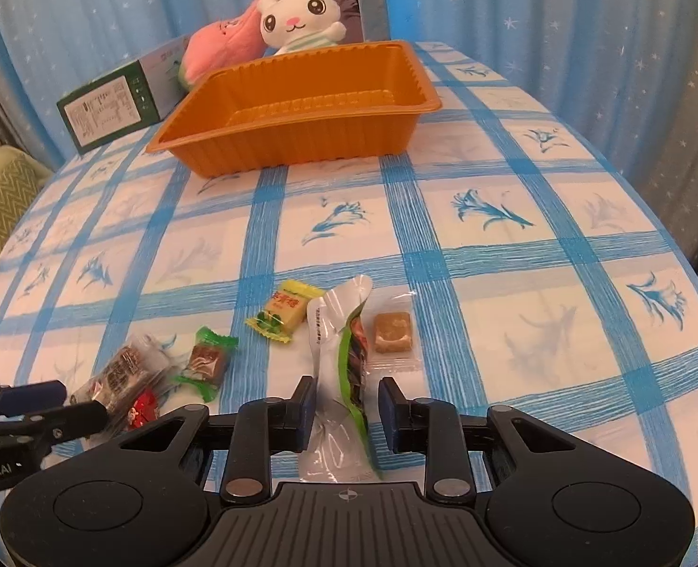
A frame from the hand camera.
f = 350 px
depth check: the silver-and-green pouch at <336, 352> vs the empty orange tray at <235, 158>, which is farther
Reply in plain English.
The empty orange tray is further away.
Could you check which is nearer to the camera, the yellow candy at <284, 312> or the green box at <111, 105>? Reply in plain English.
the yellow candy
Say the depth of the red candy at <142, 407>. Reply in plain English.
15.9 centimetres from the camera.
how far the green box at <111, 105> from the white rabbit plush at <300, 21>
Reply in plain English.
approx 34.9 centimetres
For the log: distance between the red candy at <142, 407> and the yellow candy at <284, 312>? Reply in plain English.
It's about 10.0 centimetres.
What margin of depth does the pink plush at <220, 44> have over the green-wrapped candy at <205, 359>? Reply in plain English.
The pink plush at <220, 44> sits 28.1 centimetres further back.
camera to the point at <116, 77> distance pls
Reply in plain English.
Depth: 41.8 centimetres.
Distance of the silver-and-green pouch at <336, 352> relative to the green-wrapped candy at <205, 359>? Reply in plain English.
It's about 9.4 centimetres.
